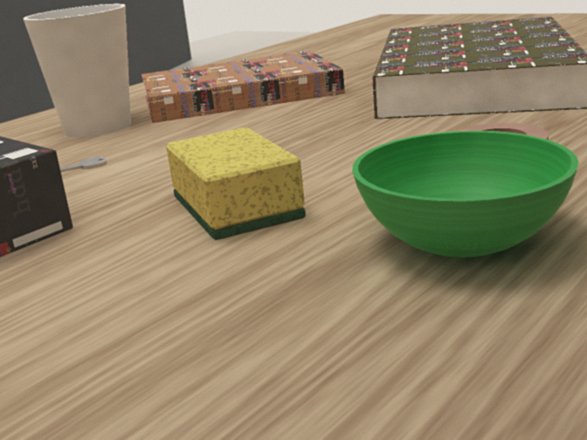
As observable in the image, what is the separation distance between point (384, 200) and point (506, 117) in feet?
0.92

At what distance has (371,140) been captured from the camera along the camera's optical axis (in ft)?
1.84

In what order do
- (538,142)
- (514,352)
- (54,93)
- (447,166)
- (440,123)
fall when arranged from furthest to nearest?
(54,93) → (440,123) → (447,166) → (538,142) → (514,352)

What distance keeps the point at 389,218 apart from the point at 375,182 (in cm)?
5.1

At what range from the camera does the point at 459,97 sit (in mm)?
598

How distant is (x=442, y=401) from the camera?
0.855 feet

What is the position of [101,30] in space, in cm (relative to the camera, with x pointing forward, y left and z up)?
(61.9, 16.1, 15.9)

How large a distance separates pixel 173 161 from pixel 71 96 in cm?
22.3

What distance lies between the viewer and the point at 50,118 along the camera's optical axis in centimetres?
73.9

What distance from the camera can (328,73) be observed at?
0.70 meters

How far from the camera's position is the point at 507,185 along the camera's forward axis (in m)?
0.40

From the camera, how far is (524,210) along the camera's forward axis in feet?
1.07

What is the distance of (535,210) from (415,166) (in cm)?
9.7

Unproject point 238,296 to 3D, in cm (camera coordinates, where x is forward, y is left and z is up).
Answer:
(34.7, 2.6, -3.6)

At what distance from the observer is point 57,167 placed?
432mm

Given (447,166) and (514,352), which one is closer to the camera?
(514,352)

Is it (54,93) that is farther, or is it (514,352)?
(54,93)

